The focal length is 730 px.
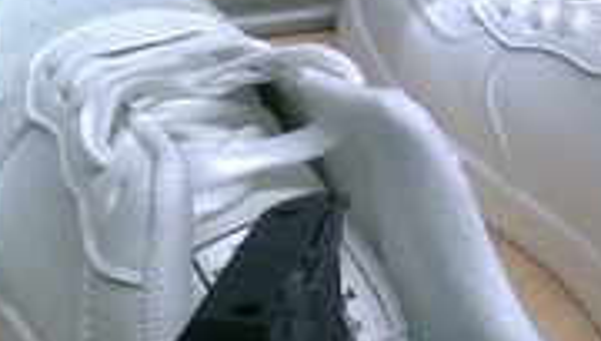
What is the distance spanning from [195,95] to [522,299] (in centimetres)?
13.7

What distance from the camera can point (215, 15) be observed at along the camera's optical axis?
256 mm

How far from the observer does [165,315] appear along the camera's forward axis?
0.125 metres

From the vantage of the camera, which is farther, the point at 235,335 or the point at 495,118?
the point at 495,118

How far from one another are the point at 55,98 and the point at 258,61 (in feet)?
0.174

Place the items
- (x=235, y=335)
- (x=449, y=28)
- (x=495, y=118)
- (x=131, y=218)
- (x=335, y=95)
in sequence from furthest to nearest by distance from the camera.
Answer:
(x=449, y=28), (x=495, y=118), (x=335, y=95), (x=131, y=218), (x=235, y=335)

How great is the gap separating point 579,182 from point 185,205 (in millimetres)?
135

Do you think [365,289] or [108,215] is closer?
[108,215]

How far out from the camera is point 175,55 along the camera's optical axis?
0.635 ft

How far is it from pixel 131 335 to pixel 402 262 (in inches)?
2.71

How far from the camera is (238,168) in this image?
0.175 m

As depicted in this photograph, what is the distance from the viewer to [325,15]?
0.345 metres

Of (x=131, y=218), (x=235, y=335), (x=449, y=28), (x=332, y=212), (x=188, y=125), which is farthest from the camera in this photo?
(x=449, y=28)

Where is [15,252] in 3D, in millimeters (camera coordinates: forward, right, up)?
(188, -66, -20)

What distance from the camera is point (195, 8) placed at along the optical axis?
0.829ft

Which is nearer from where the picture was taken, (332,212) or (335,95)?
(332,212)

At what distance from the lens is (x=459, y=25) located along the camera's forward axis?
0.833 ft

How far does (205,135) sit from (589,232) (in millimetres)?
122

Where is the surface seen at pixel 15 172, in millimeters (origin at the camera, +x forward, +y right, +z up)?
(194, -68, -1)

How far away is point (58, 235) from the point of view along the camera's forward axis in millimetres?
174

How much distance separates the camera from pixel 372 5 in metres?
0.291

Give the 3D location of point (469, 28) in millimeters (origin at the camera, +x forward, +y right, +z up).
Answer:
(250, 59, 50)
